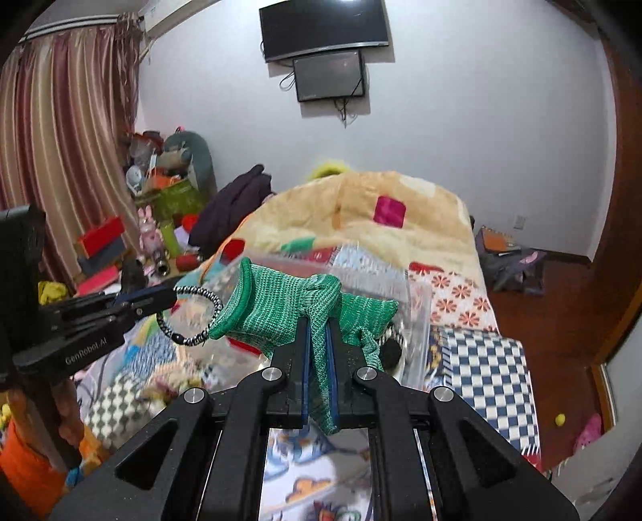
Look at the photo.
What distance separates the surface at 415,117 from the camera? -> 113.0 cm
How far away does the surface at 178,112 sit from the point where this was shot? -> 147.4 cm
So is the surface at 437,250 further from the camera than 94 cm, would you say? Yes or no? -> No
Let me know the depth of the surface at 233,150. -> 156.9 cm
I need to know which is nearer the camera, the surface at 171,148 or the surface at 518,257. -> The surface at 518,257
How far into the scene is the surface at 154,337, counting from the camera? -> 31.1 cm
Based on this photo, what's the distance between the surface at 233,150 and the surface at 178,112? -> 64.6 cm
Q: distance between the surface at 437,250 and the surface at 171,148? -> 189.2 cm
